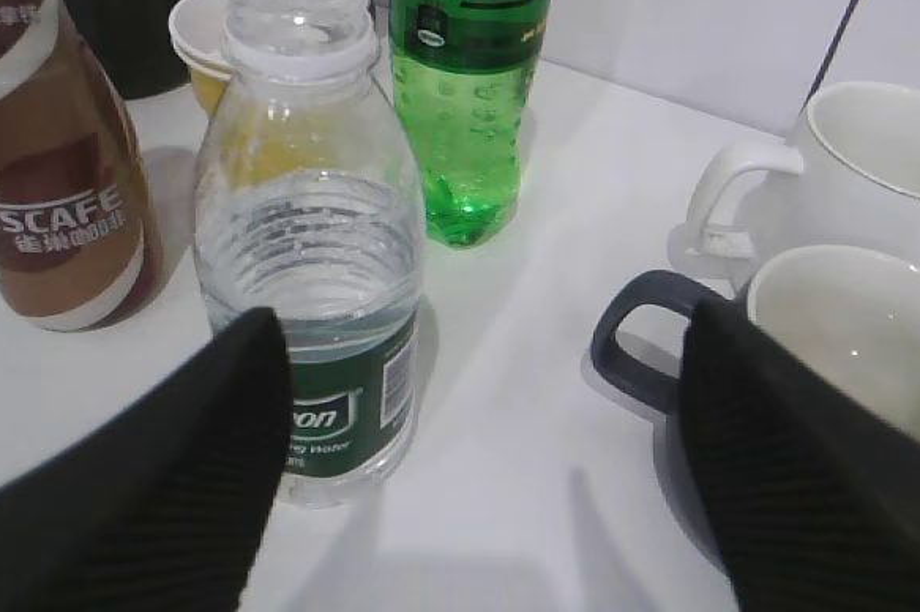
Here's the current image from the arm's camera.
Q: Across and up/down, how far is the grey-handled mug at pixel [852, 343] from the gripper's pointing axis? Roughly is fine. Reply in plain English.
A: The alignment correction needed for the grey-handled mug at pixel [852, 343] in the gripper's frame is 5 in to the right and 3 in down.
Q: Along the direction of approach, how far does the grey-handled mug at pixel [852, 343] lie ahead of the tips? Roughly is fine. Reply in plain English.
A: Moving straight along its axis, the tool tip reaches the level of the grey-handled mug at pixel [852, 343] after 4 in.
